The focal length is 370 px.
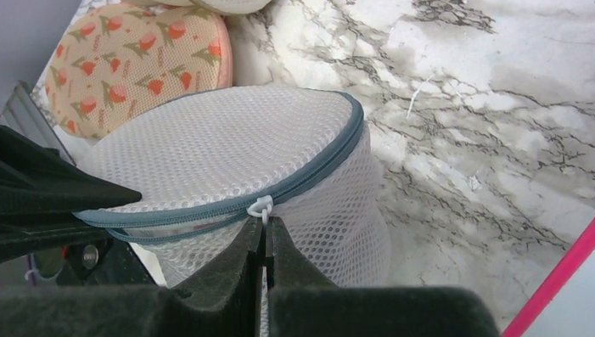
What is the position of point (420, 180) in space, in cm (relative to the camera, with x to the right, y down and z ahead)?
(9.5, 0.9, 28.8)

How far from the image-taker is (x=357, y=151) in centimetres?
16.9

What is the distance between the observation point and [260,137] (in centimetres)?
17.7

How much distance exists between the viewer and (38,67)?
614mm

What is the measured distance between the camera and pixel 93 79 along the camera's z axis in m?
0.431

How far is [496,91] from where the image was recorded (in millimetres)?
276

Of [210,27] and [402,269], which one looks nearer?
[402,269]

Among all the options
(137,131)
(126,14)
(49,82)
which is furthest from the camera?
(49,82)

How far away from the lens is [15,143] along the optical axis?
0.534 ft

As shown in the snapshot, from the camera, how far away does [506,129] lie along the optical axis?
26.8 cm

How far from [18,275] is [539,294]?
620mm

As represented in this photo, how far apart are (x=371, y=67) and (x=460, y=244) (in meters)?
0.162

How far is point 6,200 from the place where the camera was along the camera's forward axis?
0.127m

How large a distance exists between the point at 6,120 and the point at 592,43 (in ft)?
2.577

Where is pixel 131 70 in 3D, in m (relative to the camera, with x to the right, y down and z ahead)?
(-0.189, -0.112, 0.411)

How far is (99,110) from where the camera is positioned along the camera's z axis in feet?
1.351

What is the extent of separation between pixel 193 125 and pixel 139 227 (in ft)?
0.242

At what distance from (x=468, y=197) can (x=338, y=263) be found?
0.152 metres

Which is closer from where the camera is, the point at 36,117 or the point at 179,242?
the point at 179,242

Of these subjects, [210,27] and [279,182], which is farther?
[210,27]

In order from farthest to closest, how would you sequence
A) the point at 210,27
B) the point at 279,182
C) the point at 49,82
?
1. the point at 49,82
2. the point at 210,27
3. the point at 279,182

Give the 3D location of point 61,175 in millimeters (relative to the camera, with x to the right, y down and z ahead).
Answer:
(-106, 3, 160)
